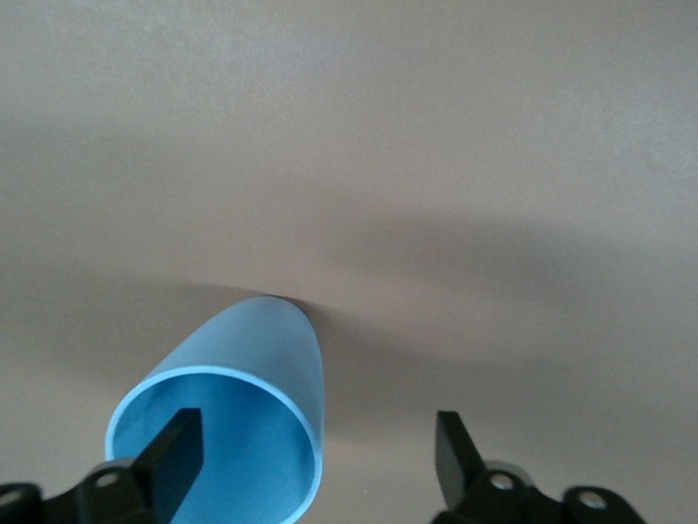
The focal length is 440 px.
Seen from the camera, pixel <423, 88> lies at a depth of 216 mm.
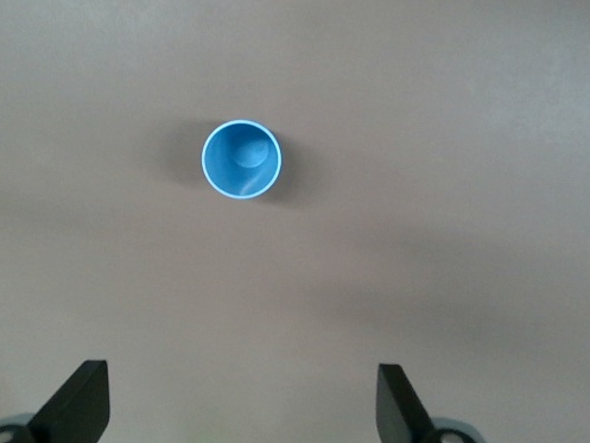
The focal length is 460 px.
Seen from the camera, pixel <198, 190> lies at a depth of 568 mm.
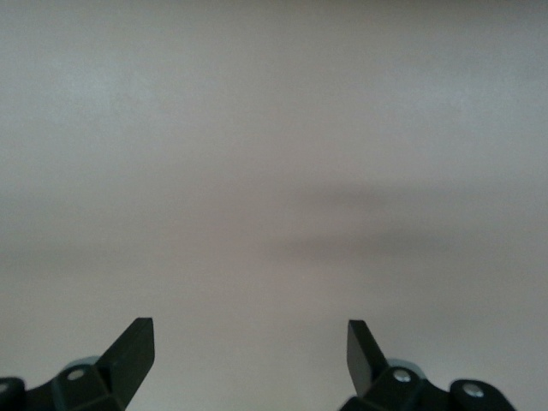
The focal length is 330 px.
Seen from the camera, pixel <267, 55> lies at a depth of 479 mm.
